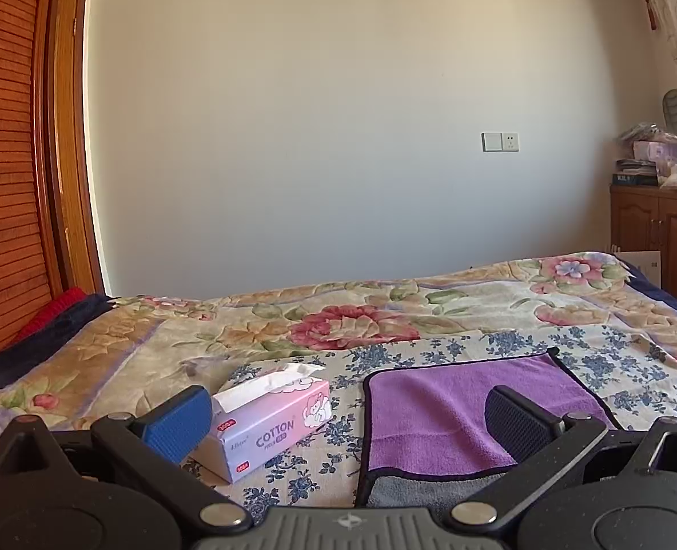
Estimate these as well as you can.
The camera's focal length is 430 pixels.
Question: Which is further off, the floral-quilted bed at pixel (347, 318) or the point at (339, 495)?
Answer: The floral-quilted bed at pixel (347, 318)

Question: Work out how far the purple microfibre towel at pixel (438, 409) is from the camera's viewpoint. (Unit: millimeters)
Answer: 482 mm

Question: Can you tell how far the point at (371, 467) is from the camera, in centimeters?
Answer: 39.5 cm

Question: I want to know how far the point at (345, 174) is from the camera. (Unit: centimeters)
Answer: 186.9 cm

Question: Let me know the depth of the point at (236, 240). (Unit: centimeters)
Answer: 194.6 cm

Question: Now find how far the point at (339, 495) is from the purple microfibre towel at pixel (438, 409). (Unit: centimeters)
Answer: 17.5 cm

